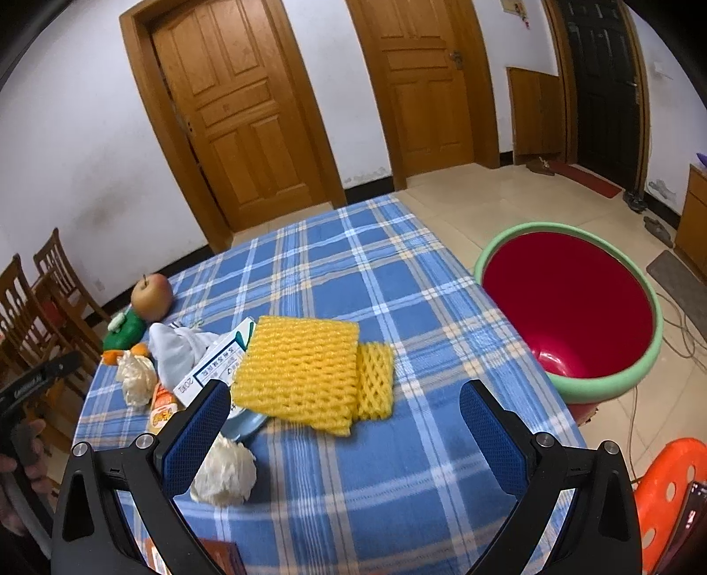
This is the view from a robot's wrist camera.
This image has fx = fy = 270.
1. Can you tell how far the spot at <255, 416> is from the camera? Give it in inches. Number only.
7.4
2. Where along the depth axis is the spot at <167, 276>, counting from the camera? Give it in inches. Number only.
68.5
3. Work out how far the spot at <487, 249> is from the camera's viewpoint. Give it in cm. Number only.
29.6
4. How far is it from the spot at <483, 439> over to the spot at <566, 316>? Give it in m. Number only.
0.405
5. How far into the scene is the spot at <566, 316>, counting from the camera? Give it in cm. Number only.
34.2
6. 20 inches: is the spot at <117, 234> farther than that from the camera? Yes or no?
yes
